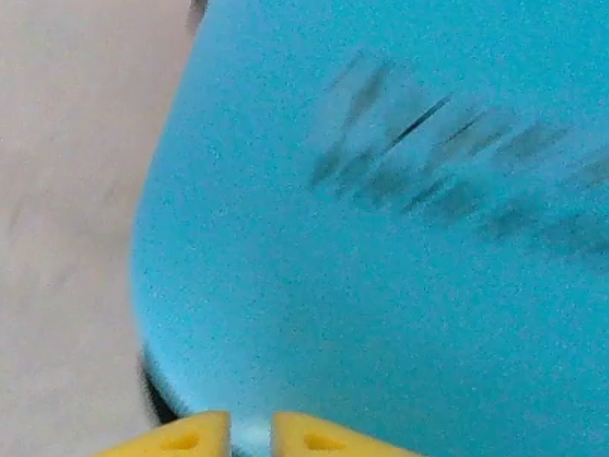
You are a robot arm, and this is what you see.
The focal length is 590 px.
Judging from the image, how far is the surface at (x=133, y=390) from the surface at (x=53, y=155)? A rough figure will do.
13 cm
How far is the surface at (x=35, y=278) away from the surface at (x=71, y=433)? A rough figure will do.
8 cm
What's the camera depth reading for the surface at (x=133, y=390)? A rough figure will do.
29 cm
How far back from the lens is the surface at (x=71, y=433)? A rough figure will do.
28 cm
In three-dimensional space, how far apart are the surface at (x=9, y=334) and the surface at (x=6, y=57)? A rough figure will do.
16 cm
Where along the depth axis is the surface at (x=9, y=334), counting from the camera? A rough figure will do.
29 cm
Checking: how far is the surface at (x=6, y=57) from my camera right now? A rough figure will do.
32 cm
